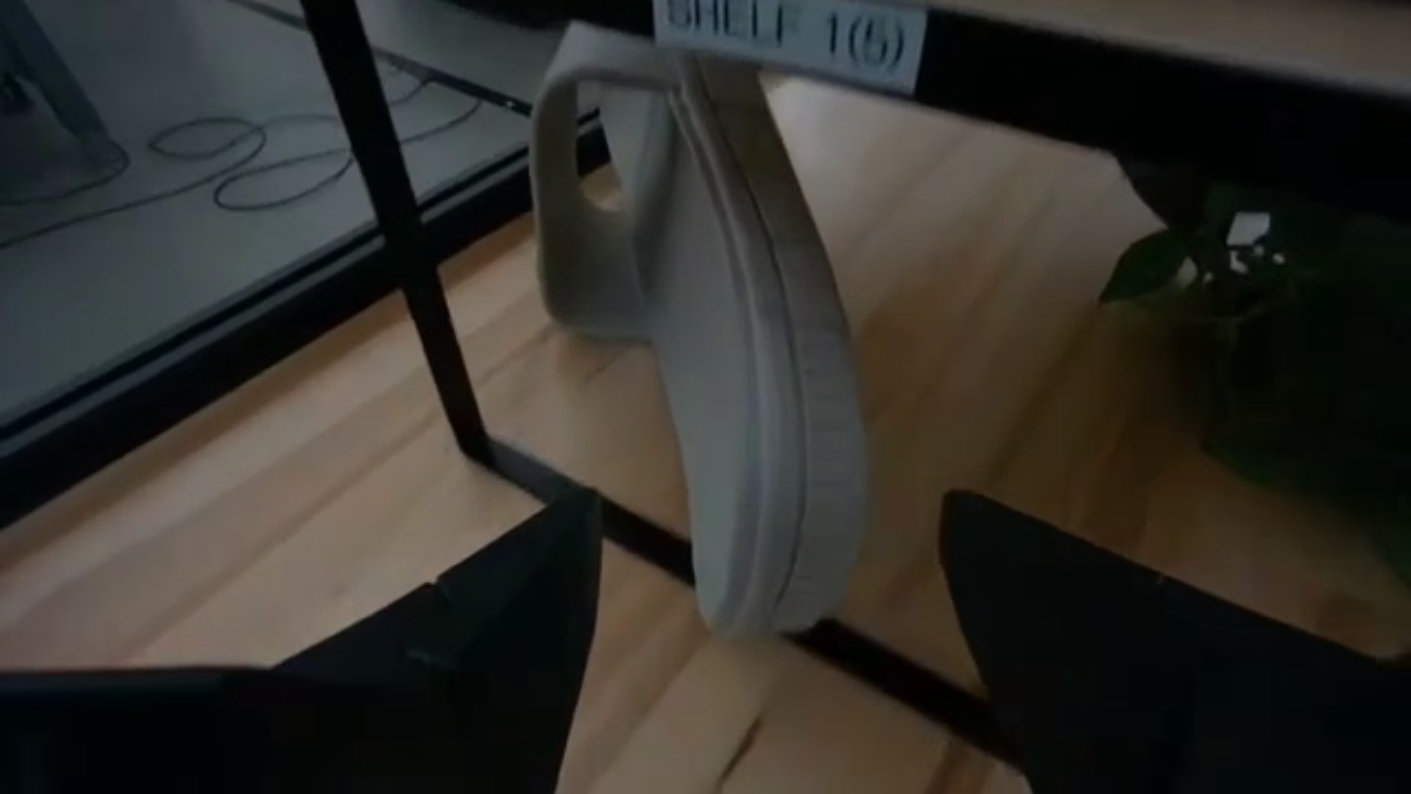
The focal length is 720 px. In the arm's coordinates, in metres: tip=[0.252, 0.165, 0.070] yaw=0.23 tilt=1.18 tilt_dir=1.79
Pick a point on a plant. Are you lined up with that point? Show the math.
Plant: pixel (1290, 298)
Going straight down, the gripper lands at: (751, 748)
Gap right in the picture ≈ 0.168 m
Gap up in the picture ≈ 0.113 m
Picture right, in the arm's axes = (cos(yaw), sin(yaw)) = (cos(0.23), sin(0.23)) = (0.974, 0.228)
Picture up, in the arm's axes = (-sin(yaw), cos(yaw)) = (-0.228, 0.974)
Move = gap right × picture right + gap up × picture up = 0.168 × (0.974, 0.228) + 0.113 × (-0.228, 0.974) = (0.138, 0.148) m
Goal = tip + move = (0.252, 0.165) + (0.138, 0.148) = (0.390, 0.313) m
Distance to move = √(0.138² + 0.148²) = 0.202 m
Lined up (within 0.02 m)? 0.202 ≥ 0.02, so no
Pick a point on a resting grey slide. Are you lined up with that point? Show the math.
Resting grey slide: pixel (688, 274)
Going straight down, the gripper lands at: (751, 748)
Gap right in the picture ≈ -0.016 m
Gap up in the picture ≈ 0.106 m
Picture right, in the arm's axes = (cos(yaw), sin(yaw)) = (cos(0.23), sin(0.23)) = (0.974, 0.228)
Picture up, in the arm's axes = (-sin(yaw), cos(yaw)) = (-0.228, 0.974)
Move = gap right × picture right + gap up × picture up = -0.016 × (0.974, 0.228) + 0.106 × (-0.228, 0.974) = (-0.040, 0.100) m
Goal = tip + move = (0.252, 0.165) + (-0.040, 0.100) = (0.212, 0.265) m
Distance to move = √((-0.040)² + 0.100²) = 0.108 m
Lined up (within 0.02 m)? 0.108 ≥ 0.02, so no
